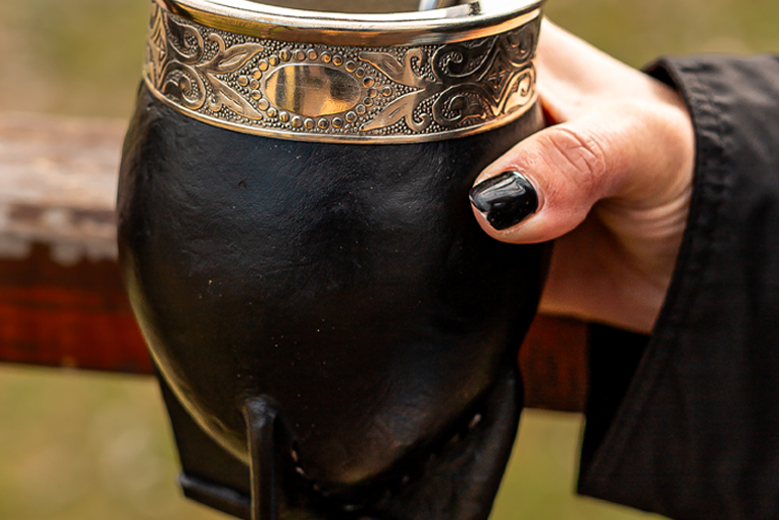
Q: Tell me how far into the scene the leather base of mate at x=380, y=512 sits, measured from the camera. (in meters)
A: Roughly 0.453 m.
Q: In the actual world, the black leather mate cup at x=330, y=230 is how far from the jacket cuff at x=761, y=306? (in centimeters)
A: Roughly 12.3 cm.
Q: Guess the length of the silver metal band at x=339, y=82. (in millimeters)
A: Roughly 77 mm.
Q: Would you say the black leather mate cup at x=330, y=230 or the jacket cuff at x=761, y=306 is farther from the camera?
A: The jacket cuff.
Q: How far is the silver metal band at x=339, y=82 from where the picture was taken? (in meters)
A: Roughly 0.397 m.
